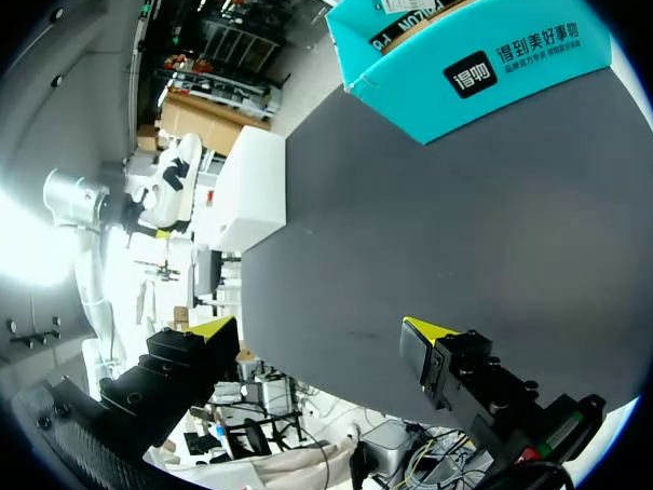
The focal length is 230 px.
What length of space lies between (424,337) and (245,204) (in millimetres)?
532

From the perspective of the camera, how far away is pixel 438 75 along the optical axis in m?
0.167

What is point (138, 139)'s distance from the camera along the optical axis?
123.20 inches

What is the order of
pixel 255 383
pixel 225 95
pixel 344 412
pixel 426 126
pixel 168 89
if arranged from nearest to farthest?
1. pixel 426 126
2. pixel 344 412
3. pixel 255 383
4. pixel 168 89
5. pixel 225 95

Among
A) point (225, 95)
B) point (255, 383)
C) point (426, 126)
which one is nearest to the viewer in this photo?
point (426, 126)

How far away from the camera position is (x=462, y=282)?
0.240 metres

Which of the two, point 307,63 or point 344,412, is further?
point 307,63

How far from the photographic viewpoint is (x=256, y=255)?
0.758m

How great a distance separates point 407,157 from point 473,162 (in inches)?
4.32

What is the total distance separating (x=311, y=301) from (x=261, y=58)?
196.93 inches

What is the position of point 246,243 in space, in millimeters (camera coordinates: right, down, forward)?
(-272, -5, 747)

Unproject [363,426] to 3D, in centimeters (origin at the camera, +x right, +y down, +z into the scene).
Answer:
(25.5, 122.5, 116.4)

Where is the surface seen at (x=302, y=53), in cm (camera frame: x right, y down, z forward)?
(-35.4, -301.5, 265.1)

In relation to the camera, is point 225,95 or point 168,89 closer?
point 168,89

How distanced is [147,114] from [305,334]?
18.027ft

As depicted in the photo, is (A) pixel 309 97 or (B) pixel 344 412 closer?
(B) pixel 344 412

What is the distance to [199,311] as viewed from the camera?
339.5 cm

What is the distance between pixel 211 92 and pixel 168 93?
0.657m

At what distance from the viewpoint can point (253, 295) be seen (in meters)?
0.754

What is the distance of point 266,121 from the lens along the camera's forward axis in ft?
10.546

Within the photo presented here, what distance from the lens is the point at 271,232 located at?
654 mm

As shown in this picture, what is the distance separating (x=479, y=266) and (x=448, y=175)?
4.94 inches

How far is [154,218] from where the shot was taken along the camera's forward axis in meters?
0.402
